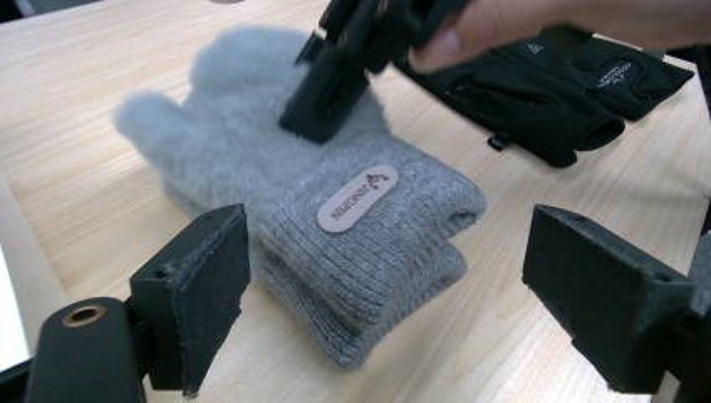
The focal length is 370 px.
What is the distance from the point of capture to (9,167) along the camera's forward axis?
0.781 ft

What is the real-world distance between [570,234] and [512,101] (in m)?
0.239

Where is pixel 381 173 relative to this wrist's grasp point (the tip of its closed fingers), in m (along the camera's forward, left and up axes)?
(0.031, -0.001, 0.019)

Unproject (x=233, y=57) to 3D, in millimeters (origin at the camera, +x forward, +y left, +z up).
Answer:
(178, 60, 70)

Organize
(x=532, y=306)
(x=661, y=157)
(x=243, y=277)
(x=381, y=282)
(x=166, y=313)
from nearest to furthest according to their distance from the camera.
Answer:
(x=166, y=313) < (x=243, y=277) < (x=381, y=282) < (x=532, y=306) < (x=661, y=157)

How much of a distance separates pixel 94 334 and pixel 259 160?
0.353 feet

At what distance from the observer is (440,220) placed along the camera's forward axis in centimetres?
13.6

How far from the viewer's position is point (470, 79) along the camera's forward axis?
31.7 centimetres

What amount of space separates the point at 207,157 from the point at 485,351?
0.155 meters

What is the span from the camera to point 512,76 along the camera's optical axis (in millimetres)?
316

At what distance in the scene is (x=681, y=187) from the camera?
0.825 ft

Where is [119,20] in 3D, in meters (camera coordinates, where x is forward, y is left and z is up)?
(0.389, 0.254, 0.195)

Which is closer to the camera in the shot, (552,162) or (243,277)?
(243,277)

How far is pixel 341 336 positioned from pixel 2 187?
236mm

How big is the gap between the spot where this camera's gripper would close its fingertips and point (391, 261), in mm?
21

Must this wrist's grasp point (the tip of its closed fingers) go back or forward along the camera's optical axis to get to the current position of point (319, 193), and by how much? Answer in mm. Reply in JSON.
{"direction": "forward", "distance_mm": 32}

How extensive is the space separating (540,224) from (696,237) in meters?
0.209

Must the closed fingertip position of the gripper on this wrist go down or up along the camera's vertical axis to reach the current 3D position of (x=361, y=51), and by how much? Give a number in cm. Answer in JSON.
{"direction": "up", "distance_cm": 6.2}

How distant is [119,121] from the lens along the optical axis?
17.5 cm

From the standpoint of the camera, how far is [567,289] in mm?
83

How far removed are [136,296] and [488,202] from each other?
0.212 meters

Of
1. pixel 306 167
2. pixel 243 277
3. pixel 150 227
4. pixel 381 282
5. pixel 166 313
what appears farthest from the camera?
pixel 150 227

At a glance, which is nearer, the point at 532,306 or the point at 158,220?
the point at 532,306

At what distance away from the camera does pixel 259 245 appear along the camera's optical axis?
155mm

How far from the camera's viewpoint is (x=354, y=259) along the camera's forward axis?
0.131m

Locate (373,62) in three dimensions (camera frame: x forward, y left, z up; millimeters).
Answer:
(136, -6, 52)

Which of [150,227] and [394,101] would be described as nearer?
[150,227]
